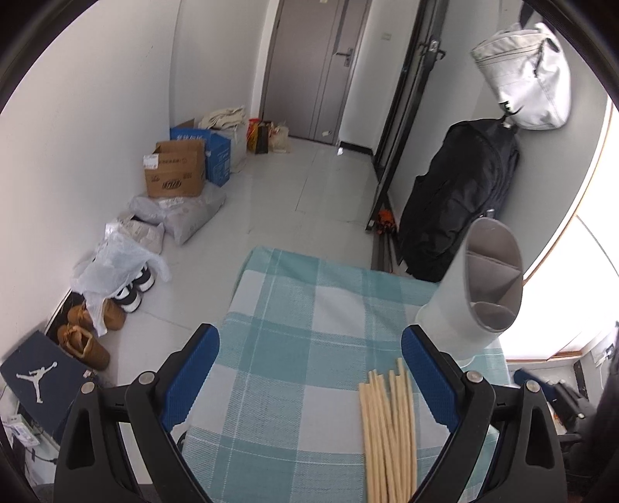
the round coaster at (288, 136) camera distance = not in view
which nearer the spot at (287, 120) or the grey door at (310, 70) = the grey door at (310, 70)
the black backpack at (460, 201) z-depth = 426 mm
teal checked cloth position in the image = (294, 348)
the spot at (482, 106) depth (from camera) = 485 mm
